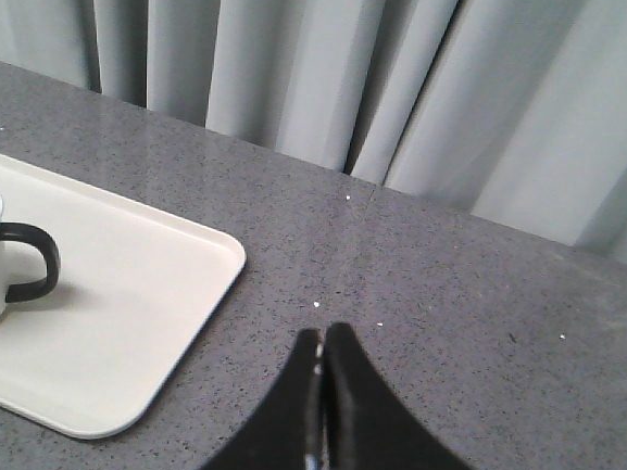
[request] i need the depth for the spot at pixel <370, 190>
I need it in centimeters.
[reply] 64.0
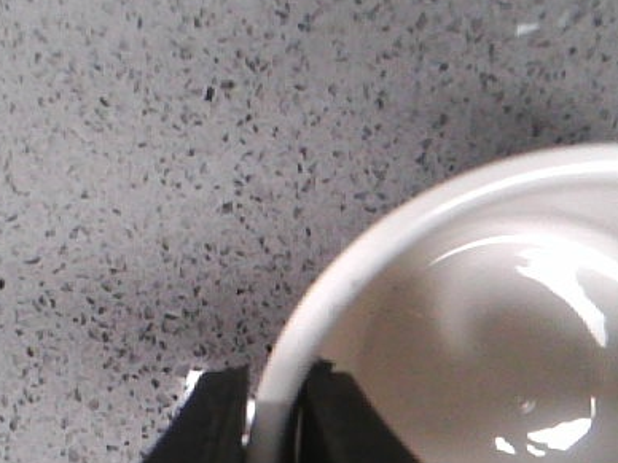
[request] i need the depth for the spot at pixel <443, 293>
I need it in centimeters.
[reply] 18.7
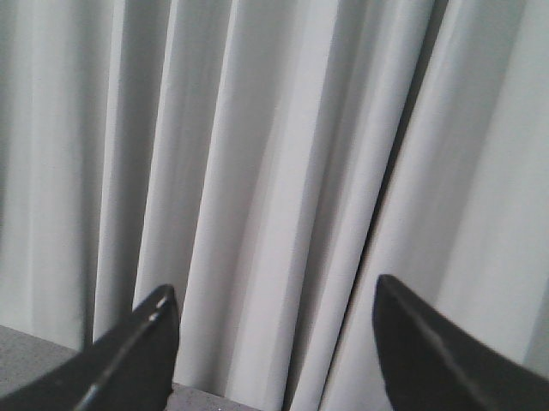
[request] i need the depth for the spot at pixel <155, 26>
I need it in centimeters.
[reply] 64.9
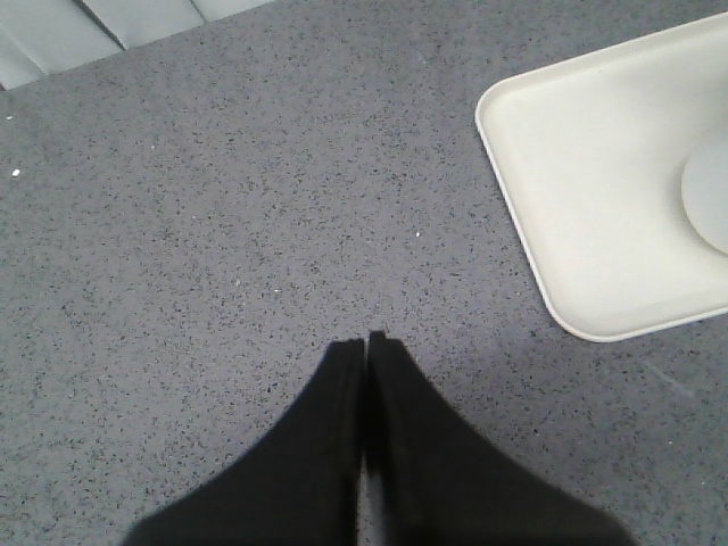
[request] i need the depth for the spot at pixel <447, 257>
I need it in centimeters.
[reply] 40.2
